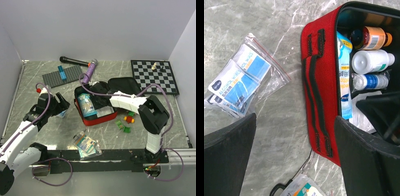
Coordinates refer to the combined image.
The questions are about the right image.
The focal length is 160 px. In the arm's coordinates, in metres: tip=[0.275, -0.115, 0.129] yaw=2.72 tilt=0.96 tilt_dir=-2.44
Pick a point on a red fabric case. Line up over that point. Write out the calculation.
Red fabric case: at (320, 81)
Where the gripper would land: (257, 106)
Gap right in the image ≈ 0.070 m
Gap up in the image ≈ 0.039 m
Image right, in the arm's axes = (cos(yaw), sin(yaw)) = (cos(2.72), sin(2.72)) = (-0.912, 0.409)
Image up, in the arm's axes = (-sin(yaw), cos(yaw)) = (-0.409, -0.912)
Move = gap right * image right + gap up * image up = 0.070 * (-0.912, 0.409) + 0.039 * (-0.409, -0.912) = (-0.080, -0.007) m
New position = tip + move = (0.275, -0.115) + (-0.080, -0.007) = (0.195, -0.122) m
Distance to move = sqrt((-0.080)^2 + (-0.007)^2) = 0.080 m
Lined up to begin with (within 0.02 m)? 0.080 >= 0.02, so no
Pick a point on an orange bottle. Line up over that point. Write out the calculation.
Orange bottle: at (373, 37)
Where the gripper would land: (257, 106)
Gap right in the image ≈ 0.196 m
Gap up in the image ≈ 0.126 m
Image right, in the arm's axes = (cos(yaw), sin(yaw)) = (cos(2.72), sin(2.72)) = (-0.912, 0.409)
Image up, in the arm's axes = (-sin(yaw), cos(yaw)) = (-0.409, -0.912)
Move = gap right * image right + gap up * image up = 0.196 * (-0.912, 0.409) + 0.126 * (-0.409, -0.912) = (-0.230, -0.035) m
New position = tip + move = (0.275, -0.115) + (-0.230, -0.035) = (0.045, -0.150) m
Distance to move = sqrt((-0.230)^2 + (-0.035)^2) = 0.233 m
Lined up to begin with (within 0.02 m)? 0.233 >= 0.02, so no
